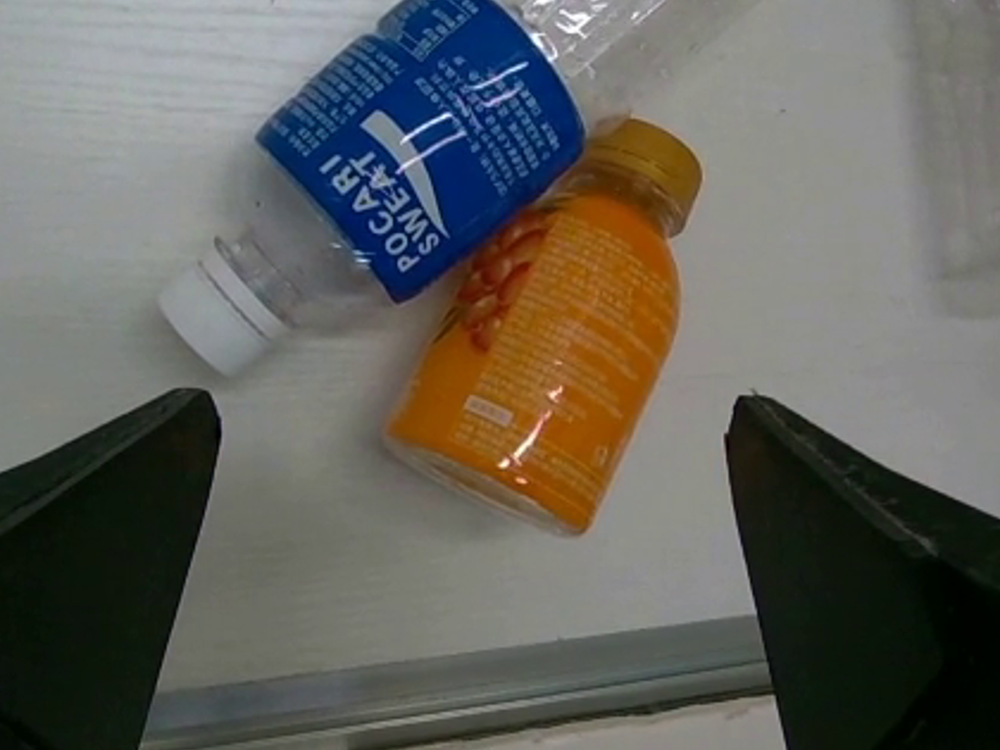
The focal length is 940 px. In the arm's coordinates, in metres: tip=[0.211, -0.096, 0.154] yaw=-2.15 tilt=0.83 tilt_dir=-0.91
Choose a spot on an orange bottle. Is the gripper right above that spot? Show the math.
Orange bottle: at (532, 384)
Where the gripper would land: (328, 313)
Gap right in the image ≈ 0.041 m
Gap up in the image ≈ -0.011 m
Image right, in the arm's axes = (cos(yaw), sin(yaw)) = (cos(-2.15), sin(-2.15)) = (-0.547, -0.837)
Image up, in the arm's axes = (-sin(yaw), cos(yaw)) = (0.837, -0.547)
Move = gap right × image right + gap up × image up = 0.041 × (-0.547, -0.837) + (-0.011) × (0.837, -0.547) = (-0.032, -0.028) m
New position = tip + move = (0.211, -0.096) + (-0.032, -0.028) = (0.179, -0.124) m
Distance to move = √((-0.032)² + (-0.028)²) = 0.043 m
Lined up (within 0.02 m)? 0.043 ≥ 0.02, so no
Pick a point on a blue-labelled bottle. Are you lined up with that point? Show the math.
Blue-labelled bottle: at (448, 120)
Where the gripper would land: (328, 313)
Gap right in the image ≈ 0.021 m
Gap up in the image ≈ 0.054 m
Image right, in the arm's axes = (cos(yaw), sin(yaw)) = (cos(-2.15), sin(-2.15)) = (-0.547, -0.837)
Image up, in the arm's axes = (-sin(yaw), cos(yaw)) = (0.837, -0.547)
Move = gap right × image right + gap up × image up = 0.021 × (-0.547, -0.837) + 0.054 × (0.837, -0.547) = (0.034, -0.047) m
New position = tip + move = (0.211, -0.096) + (0.034, -0.047) = (0.245, -0.143) m
Distance to move = √(0.034² + (-0.047)²) = 0.058 m
Lined up (within 0.02 m)? 0.058 ≥ 0.02, so no
